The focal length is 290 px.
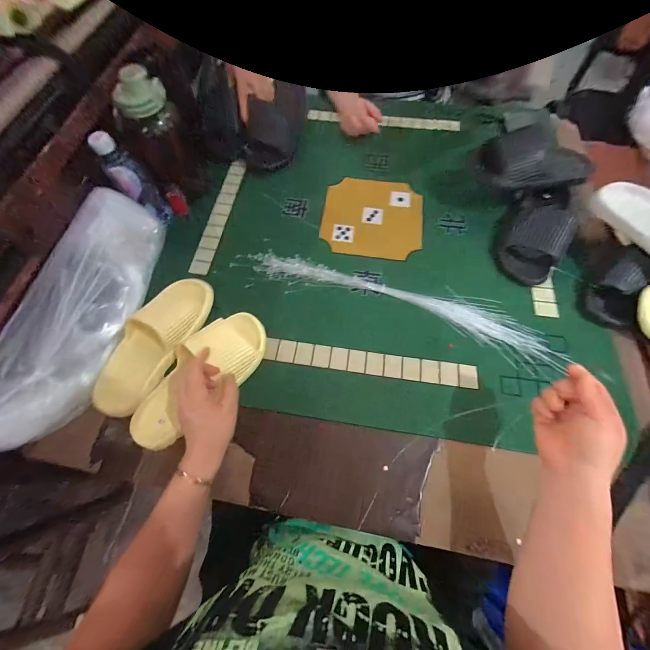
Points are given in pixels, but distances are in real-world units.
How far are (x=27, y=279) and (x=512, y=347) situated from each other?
78.2cm

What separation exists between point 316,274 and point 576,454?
459mm

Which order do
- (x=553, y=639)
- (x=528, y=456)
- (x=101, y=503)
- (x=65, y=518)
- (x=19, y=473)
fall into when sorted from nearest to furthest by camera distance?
(x=553, y=639)
(x=528, y=456)
(x=19, y=473)
(x=65, y=518)
(x=101, y=503)

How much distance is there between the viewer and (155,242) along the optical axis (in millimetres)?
584

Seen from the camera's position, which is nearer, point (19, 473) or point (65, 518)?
point (19, 473)

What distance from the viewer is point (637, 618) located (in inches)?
14.40

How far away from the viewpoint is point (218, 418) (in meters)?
0.376

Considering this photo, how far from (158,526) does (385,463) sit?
30.4 cm

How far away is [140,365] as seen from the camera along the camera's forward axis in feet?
1.623

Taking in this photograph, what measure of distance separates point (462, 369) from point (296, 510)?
13.50 inches

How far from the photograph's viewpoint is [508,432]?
438 millimetres

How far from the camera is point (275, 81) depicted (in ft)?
2.289

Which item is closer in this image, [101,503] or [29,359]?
[29,359]

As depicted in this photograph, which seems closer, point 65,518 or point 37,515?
point 37,515

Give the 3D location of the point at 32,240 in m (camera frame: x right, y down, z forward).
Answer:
(-0.443, -0.128, 0.431)

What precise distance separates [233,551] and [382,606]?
0.359 meters

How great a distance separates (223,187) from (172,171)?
111 millimetres

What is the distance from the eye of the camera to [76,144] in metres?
0.495

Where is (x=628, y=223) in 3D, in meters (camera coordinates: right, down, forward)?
(0.535, -0.178, 0.502)

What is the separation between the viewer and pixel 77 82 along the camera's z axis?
0.498m

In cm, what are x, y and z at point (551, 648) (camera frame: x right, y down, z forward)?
(22.2, 31.7, 28.0)

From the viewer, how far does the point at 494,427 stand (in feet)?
1.443

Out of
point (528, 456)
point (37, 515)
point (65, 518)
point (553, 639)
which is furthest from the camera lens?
point (65, 518)
